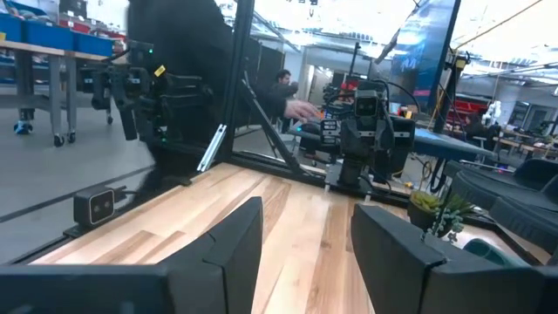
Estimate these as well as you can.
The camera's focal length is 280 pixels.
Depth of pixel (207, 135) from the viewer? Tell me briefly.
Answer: In camera coordinates, pixel (207, 135) has a depth of 910 millimetres.
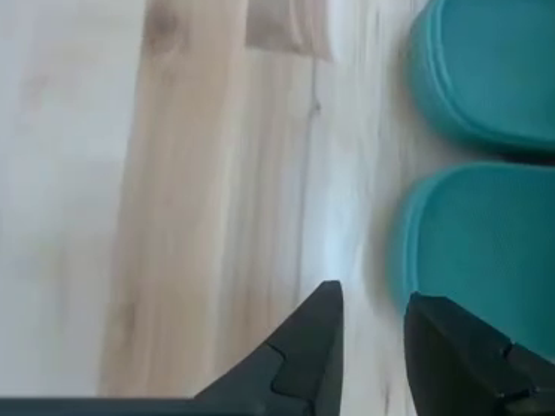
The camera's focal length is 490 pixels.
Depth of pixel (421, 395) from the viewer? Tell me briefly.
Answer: In camera coordinates, pixel (421, 395) has a depth of 89 millimetres.
